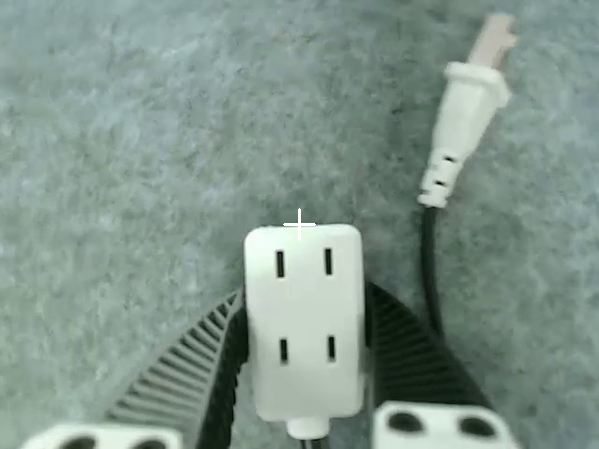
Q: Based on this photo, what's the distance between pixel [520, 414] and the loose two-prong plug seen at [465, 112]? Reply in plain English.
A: The actual distance between pixel [520, 414] and the loose two-prong plug seen at [465, 112] is close to 91 millimetres.
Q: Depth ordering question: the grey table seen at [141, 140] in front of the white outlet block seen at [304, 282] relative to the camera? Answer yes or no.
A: No
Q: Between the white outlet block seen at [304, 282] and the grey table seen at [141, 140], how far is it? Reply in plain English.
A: The 3D distance between the grey table seen at [141, 140] and the white outlet block seen at [304, 282] comes to 66 millimetres.
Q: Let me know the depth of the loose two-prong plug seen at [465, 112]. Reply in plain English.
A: The camera's distance to the loose two-prong plug seen at [465, 112] comes out to 120 millimetres.
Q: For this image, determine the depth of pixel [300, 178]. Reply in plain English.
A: Pixel [300, 178] has a depth from the camera of 129 millimetres.
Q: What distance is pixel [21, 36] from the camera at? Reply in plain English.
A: The depth of pixel [21, 36] is 122 millimetres.
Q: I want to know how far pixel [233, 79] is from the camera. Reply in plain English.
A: The estimated depth of pixel [233, 79] from the camera is 126 millimetres.
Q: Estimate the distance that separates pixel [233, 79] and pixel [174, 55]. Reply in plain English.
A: Pixel [233, 79] and pixel [174, 55] sit about 19 millimetres from each other.
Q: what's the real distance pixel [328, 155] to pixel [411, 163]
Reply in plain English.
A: Pixel [328, 155] and pixel [411, 163] sit about 25 millimetres from each other.
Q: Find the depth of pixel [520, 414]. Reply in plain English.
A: The range from the camera to pixel [520, 414] is 128 millimetres.
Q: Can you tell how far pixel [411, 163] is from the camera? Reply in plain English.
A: From where the picture was taken, pixel [411, 163] is about 129 millimetres away.
